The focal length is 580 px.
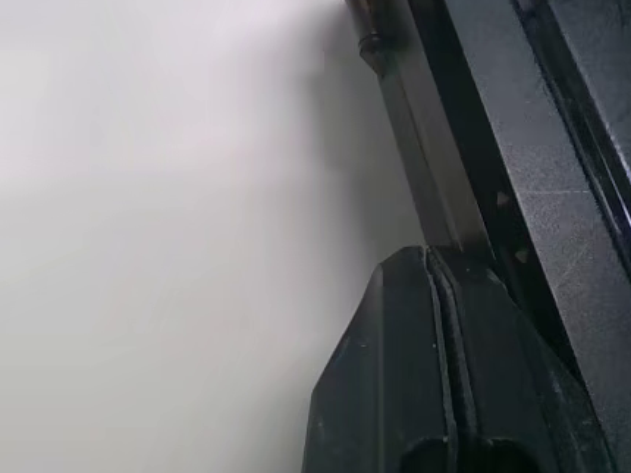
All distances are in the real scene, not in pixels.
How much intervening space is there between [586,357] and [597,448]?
0.057ft

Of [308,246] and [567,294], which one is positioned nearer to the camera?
[567,294]

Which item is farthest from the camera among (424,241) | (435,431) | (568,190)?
(424,241)

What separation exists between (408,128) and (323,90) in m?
0.03

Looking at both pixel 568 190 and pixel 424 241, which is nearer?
pixel 568 190

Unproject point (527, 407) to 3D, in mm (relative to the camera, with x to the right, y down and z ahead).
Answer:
(23, 18, 61)

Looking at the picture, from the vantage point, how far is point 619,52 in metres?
0.09

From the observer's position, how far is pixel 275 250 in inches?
4.72

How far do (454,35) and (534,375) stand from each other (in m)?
0.06

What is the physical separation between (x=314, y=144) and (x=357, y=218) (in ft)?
0.07

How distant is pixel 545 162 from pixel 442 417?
45mm

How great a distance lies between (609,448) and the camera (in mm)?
66

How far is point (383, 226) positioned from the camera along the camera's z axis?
0.398 feet

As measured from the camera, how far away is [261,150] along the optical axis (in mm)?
130

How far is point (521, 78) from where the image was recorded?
9.2 cm

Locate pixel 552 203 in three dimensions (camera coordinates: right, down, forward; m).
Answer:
(0.035, -0.005, 0.083)

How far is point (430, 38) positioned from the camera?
99mm

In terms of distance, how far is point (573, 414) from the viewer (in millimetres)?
61

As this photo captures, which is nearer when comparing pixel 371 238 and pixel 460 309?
pixel 460 309

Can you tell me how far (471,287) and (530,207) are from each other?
0.02 metres

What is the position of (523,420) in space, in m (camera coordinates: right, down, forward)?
(0.022, 0.019, 0.059)

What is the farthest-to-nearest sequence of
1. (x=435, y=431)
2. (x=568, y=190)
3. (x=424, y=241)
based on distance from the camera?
(x=424, y=241), (x=568, y=190), (x=435, y=431)

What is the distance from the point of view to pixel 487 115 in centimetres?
8.9
